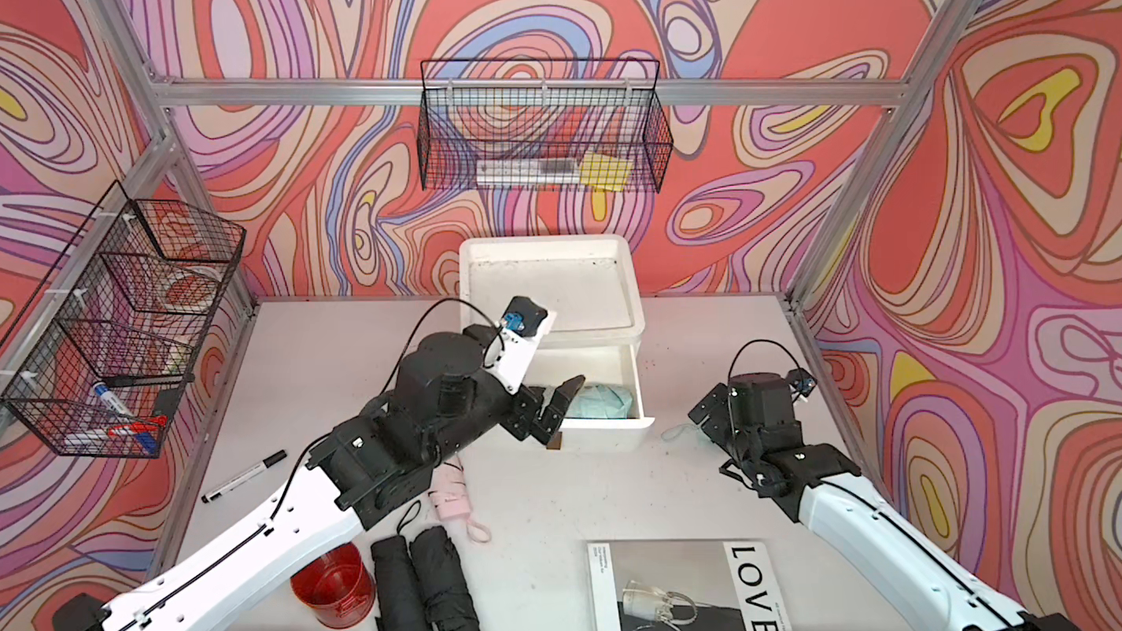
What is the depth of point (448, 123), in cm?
98.1
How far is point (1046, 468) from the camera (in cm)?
70.0
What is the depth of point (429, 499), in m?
0.922
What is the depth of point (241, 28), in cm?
86.0
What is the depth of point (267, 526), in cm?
44.3
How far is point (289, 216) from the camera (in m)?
1.115
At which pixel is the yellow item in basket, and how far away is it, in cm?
(603, 171), 92.4 cm
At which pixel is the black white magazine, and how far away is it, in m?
(654, 606), 0.796 m
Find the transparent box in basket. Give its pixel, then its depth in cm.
(544, 171), 83.8 cm
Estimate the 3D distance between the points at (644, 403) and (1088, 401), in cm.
48.2
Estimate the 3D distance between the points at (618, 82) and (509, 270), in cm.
34.2
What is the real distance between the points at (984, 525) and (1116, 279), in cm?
35.9
